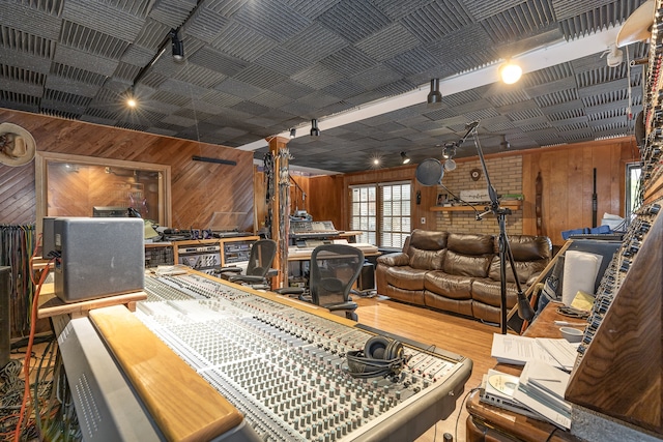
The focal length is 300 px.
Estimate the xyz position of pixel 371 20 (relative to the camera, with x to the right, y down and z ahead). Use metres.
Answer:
(0.29, -1.44, 2.16)

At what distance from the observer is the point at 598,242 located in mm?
1995

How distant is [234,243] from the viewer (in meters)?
4.86

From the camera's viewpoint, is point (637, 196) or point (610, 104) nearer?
point (637, 196)

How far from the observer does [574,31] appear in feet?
7.47

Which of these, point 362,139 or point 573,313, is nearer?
point 573,313

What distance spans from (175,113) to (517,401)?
450cm

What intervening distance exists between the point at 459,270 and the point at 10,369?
5188 mm

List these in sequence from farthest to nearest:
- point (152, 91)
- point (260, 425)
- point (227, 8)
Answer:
point (152, 91) > point (227, 8) > point (260, 425)

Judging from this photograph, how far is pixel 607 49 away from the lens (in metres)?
2.37

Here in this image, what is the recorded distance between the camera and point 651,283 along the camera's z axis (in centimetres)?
47

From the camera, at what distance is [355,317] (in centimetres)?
236

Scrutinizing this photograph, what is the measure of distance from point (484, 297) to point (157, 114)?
485cm

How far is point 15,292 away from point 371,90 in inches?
181

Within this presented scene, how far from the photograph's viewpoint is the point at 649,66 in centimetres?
123

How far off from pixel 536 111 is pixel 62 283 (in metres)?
4.83

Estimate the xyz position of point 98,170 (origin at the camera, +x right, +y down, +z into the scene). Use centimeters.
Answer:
(-336, -73, 436)

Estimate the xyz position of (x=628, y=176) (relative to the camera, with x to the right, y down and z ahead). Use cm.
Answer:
(483, -72, 491)

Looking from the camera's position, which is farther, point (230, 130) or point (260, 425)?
point (230, 130)

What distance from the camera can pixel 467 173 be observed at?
665 cm

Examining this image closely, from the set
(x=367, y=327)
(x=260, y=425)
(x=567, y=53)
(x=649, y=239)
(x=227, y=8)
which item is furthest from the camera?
(x=567, y=53)

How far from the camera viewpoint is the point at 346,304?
2121 millimetres

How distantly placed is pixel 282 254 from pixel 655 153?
436 centimetres
